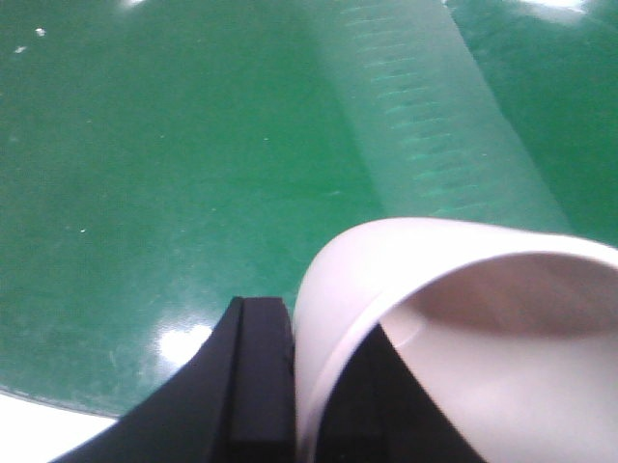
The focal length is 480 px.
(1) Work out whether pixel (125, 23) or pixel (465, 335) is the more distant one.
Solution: pixel (125, 23)
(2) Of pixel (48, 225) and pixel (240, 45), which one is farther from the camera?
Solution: pixel (240, 45)
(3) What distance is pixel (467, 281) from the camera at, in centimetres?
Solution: about 15 cm
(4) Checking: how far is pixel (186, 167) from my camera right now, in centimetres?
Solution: about 47 cm
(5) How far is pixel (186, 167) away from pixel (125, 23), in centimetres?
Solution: about 21 cm
